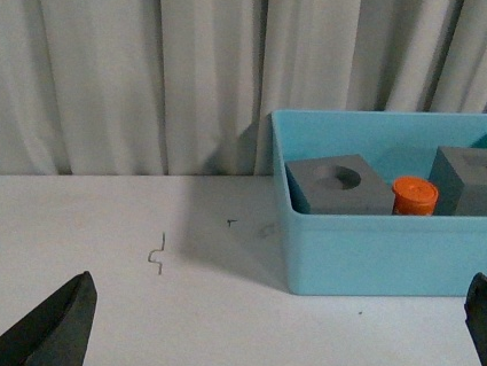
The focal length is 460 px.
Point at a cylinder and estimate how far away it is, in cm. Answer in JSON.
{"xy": [414, 194], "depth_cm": 44.7}
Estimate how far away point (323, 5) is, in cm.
50.9
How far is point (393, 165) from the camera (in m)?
0.623
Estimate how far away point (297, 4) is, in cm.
50.3
